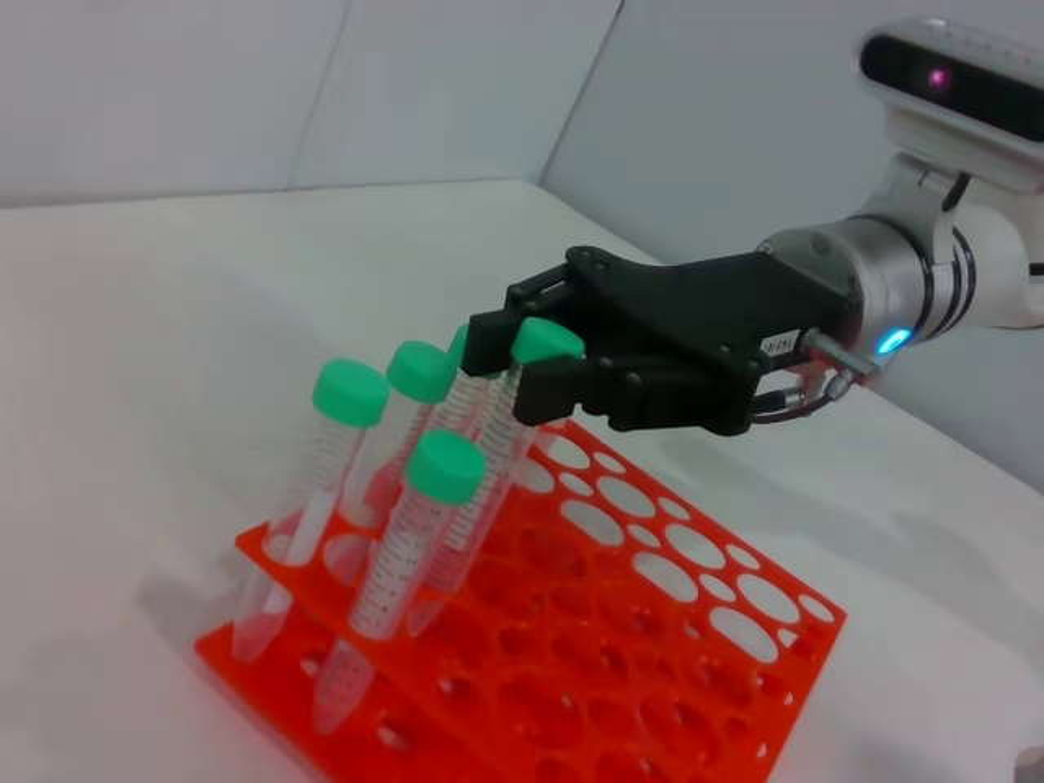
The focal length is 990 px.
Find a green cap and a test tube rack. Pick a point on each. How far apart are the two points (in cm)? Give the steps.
Green cap: pixel (447, 464), depth ≈ 27.5 cm
Test tube rack: pixel (566, 669), depth ≈ 32.7 cm
Gap across the image ≈ 8.0 cm
Depth gap = 32.7 − 27.5 = 5.2 cm
Total distance = √(gap across the image² + depth gap²) = √(8.0² + 5.2²) = 9.5 cm
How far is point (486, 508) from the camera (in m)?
0.316
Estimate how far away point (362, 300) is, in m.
0.622
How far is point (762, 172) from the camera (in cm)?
95.3
